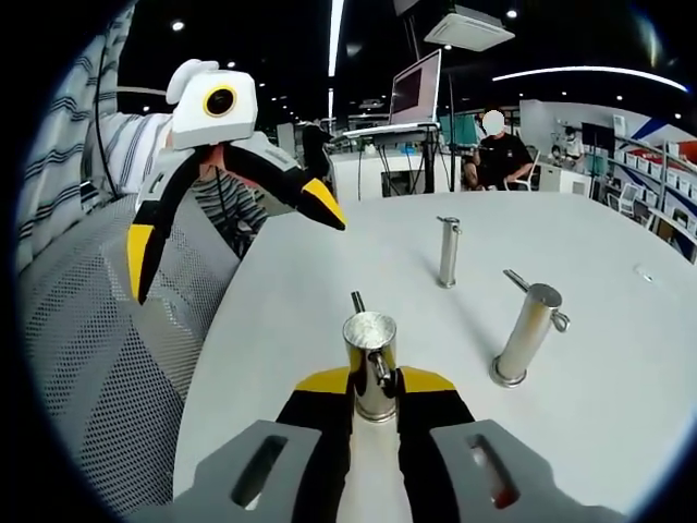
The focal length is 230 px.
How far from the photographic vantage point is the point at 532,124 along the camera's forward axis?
11.836 ft

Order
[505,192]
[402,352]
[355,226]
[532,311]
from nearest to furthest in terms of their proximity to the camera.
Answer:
[532,311]
[402,352]
[355,226]
[505,192]

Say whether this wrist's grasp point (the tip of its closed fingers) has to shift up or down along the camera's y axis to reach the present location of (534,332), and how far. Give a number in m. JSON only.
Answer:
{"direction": "up", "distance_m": 0.029}

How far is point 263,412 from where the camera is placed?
0.357 feet

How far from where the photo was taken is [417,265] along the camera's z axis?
0.797 feet

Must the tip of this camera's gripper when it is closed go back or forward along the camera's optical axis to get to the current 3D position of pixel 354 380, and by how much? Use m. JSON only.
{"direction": "back", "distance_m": 0.032}

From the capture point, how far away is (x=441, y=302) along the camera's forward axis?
187 mm

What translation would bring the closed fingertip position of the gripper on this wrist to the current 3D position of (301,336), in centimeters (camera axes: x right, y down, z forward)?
(-5.2, -0.9, 4.1)

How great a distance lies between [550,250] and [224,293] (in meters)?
0.436

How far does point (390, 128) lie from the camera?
1.572ft

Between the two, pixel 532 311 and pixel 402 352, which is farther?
pixel 402 352

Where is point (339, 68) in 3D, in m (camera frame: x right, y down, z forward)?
(-0.465, -3.738, 3.137)

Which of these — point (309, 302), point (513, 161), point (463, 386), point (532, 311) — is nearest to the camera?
point (532, 311)

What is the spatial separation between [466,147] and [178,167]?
181.4 centimetres

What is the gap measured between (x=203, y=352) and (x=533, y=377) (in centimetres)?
24.7

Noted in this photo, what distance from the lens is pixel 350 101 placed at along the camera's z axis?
426.5 cm

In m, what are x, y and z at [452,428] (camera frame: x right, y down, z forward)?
(0.028, 0.051, 0.056)

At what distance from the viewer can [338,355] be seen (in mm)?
148

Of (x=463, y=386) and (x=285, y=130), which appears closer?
(x=463, y=386)

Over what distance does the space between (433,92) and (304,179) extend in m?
0.531

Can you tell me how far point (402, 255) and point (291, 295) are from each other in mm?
132

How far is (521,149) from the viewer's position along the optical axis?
1.474m

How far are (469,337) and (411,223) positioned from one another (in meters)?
0.235

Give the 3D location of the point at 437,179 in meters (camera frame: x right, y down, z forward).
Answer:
(0.650, -0.776, 1.880)

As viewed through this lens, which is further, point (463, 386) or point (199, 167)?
point (199, 167)

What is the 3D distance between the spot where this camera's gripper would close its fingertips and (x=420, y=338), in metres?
0.048

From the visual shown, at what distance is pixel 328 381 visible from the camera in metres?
0.091
